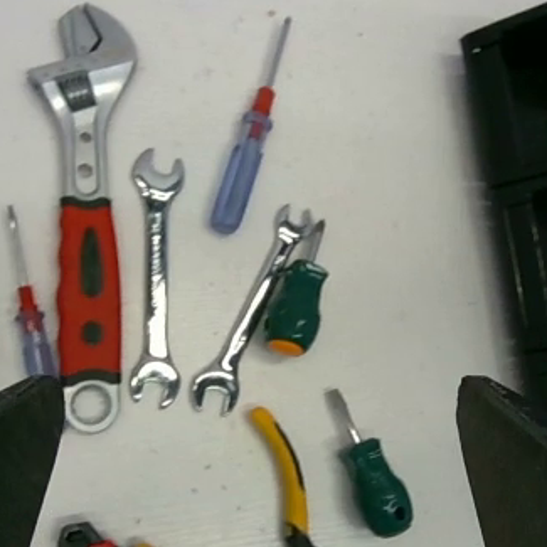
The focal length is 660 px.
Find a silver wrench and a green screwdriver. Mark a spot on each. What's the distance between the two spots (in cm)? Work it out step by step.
Silver wrench: at (157, 189), depth ≈ 40.4 cm
Green screwdriver: at (382, 497), depth ≈ 39.8 cm
Difference across the image ≈ 23.3 cm
Depth difference = 40.4 − 39.8 = 0.6 cm
Distance = √(difference across the image² + depth difference²) = √(23.3² + 0.6²) = 23.3 cm
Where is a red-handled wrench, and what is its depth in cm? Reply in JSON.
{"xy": [83, 84], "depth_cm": 38.5}
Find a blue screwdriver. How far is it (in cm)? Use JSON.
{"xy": [243, 164], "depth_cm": 41.7}
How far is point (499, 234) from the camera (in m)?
0.497
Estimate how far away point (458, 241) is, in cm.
48.8
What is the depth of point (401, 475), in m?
0.438
